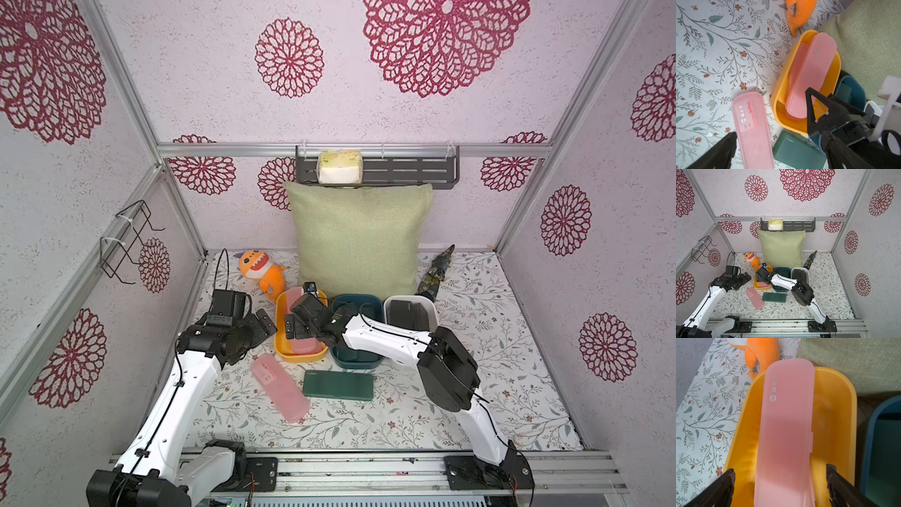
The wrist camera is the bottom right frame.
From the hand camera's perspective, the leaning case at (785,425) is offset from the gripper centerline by 1.9 centimeters up.
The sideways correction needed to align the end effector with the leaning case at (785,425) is 0.7 centimeters to the right.
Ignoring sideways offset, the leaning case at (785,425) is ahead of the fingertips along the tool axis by 5.9 centimeters.
